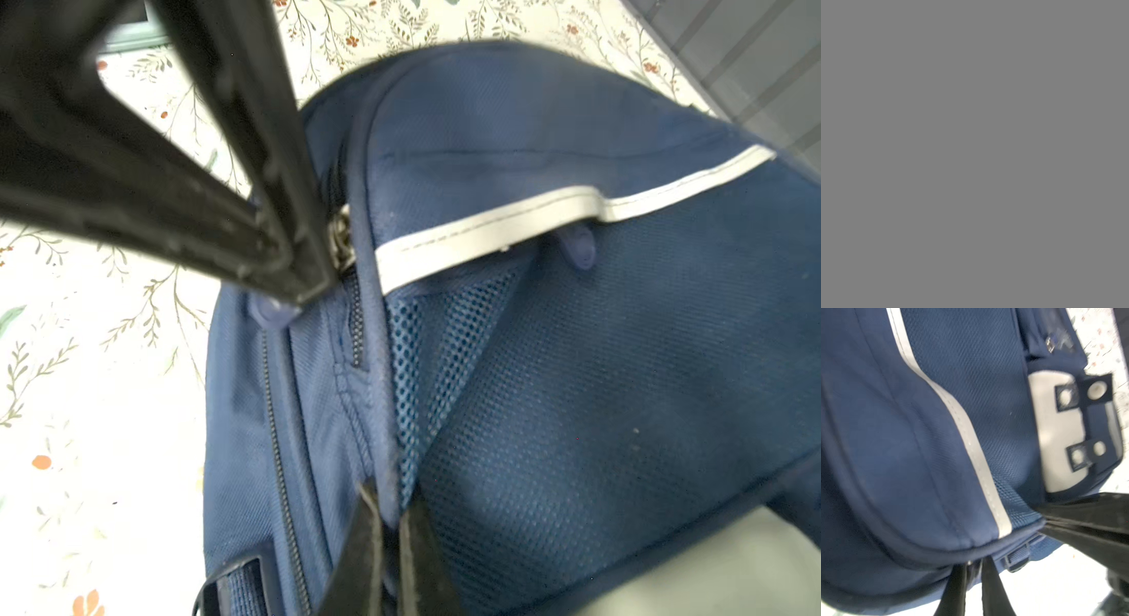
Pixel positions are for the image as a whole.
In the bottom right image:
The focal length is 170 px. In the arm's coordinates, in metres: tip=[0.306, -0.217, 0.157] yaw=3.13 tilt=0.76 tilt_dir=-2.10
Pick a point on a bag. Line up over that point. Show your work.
Bag: at (886, 441)
Going straight down, the gripper lands at: (971, 562)
Gap right in the picture ≈ -0.046 m
Gap up in the picture ≈ 0.054 m
Picture right, in the arm's axes = (cos(yaw), sin(yaw)) = (cos(3.13), sin(3.13)) = (-1.000, 0.012)
Picture up, in the arm's axes = (-sin(yaw), cos(yaw)) = (-0.012, -1.000)
Move = gap right × picture right + gap up × picture up = -0.046 × (-1.000, 0.012) + 0.054 × (-0.012, -1.000) = (0.045, -0.055) m
New position = tip + move = (0.306, -0.217) + (0.045, -0.055) = (0.351, -0.272) m
Length of the move = √(0.045² + (-0.055)²) = 0.071 m
Lined up before the move (within 0.02 m)? 0.071 ≥ 0.02, so no
